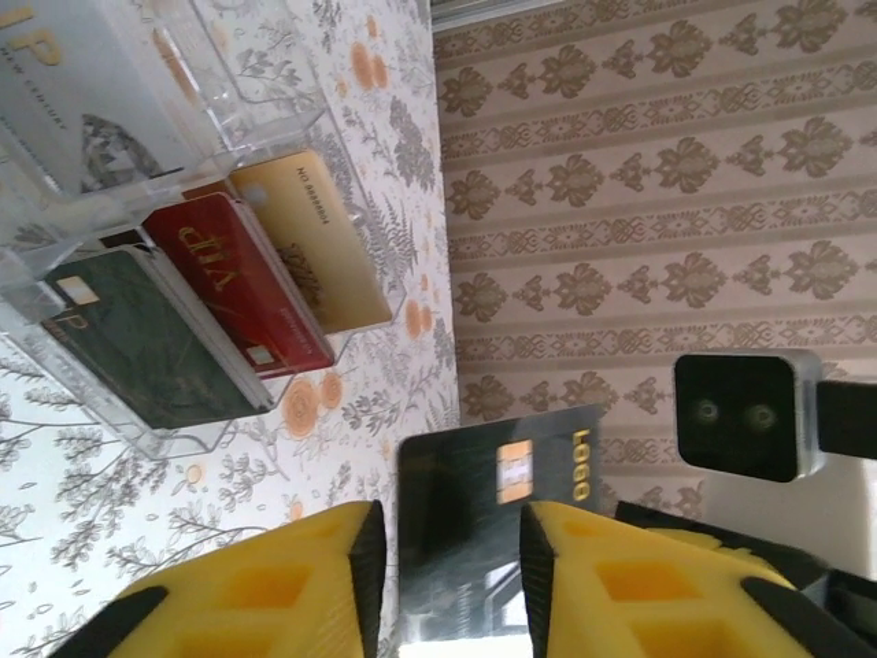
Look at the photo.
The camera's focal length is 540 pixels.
**Would a gripper starting at the right edge of the image have more or less risk of hitting the black VIP card at pixel 119,325 than one at the left edge?**
less

**In a per-half count of items, which half's total, right or left, does the black VIP card at pixel 119,325 not add to?**
right

